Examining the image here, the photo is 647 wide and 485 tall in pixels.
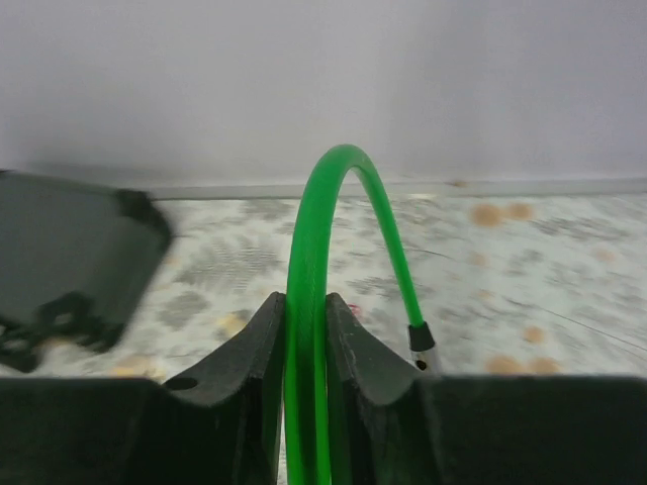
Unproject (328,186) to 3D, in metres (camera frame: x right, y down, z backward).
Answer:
(0.001, -0.019, -0.145)

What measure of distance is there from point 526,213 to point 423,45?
0.254 metres

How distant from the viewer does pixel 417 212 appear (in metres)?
0.595

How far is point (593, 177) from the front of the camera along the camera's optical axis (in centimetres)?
57.7

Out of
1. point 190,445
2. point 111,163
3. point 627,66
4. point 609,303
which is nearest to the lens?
point 190,445

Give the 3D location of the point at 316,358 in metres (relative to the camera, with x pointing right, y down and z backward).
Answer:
(-0.002, 0.033, -0.123)

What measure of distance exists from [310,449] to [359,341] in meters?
0.039

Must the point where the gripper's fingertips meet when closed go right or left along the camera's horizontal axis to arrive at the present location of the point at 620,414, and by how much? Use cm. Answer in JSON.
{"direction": "right", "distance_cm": 2.8}

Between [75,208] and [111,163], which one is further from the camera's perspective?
[111,163]

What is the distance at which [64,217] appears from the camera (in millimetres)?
573

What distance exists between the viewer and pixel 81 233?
55.1cm

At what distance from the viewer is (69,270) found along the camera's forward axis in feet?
1.712

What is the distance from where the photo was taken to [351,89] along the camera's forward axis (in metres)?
0.505

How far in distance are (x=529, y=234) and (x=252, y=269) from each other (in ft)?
1.173

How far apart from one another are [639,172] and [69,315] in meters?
0.718

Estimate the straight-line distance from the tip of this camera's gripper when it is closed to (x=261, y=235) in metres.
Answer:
0.481

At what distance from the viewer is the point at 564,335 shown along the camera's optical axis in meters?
0.476

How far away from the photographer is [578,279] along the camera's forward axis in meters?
0.506

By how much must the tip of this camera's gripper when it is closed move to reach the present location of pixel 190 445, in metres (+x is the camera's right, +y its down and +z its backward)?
(-0.007, 0.000, 0.107)

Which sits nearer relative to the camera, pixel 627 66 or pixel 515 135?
pixel 627 66

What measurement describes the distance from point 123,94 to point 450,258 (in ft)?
1.529

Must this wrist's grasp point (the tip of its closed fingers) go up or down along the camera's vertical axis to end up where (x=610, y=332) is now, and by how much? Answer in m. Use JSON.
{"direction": "down", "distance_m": 0.076}

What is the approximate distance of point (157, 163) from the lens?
66.9 centimetres

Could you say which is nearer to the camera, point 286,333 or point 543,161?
point 286,333

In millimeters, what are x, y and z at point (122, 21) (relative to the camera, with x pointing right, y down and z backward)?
(-216, -238, -462)

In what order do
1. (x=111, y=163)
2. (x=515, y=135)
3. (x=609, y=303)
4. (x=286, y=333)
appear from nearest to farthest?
(x=286, y=333), (x=609, y=303), (x=515, y=135), (x=111, y=163)

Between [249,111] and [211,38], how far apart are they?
104 millimetres
